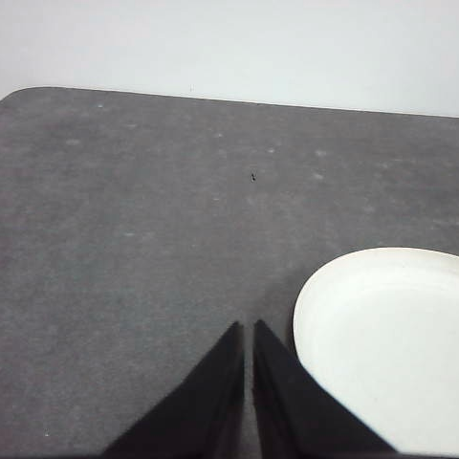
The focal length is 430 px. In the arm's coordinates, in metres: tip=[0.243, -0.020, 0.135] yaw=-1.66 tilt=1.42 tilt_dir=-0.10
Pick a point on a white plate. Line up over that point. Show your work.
White plate: at (423, 354)
Spot straight below the gripper: below the image
Error right in the image ≈ 0.120 m
Error up in the image ≈ 0.114 m
Image right, in the arm's axes = (cos(yaw), sin(yaw)) = (cos(-1.66), sin(-1.66)) = (-0.089, -0.996)
Image up, in the arm's axes = (-sin(yaw), cos(yaw)) = (0.996, -0.089)
Move = error right × image right + error up × image up = 0.120 × (-0.089, -0.996) + 0.114 × (0.996, -0.089) = (0.103, -0.130) m
Target = tip + move = (0.243, -0.020) + (0.103, -0.130) = (0.346, -0.150) m
Length of the move = √(0.103² + (-0.130)²) = 0.166 m
Lined up before moving (within 0.02 m)? 0.166 ≥ 0.02, so no
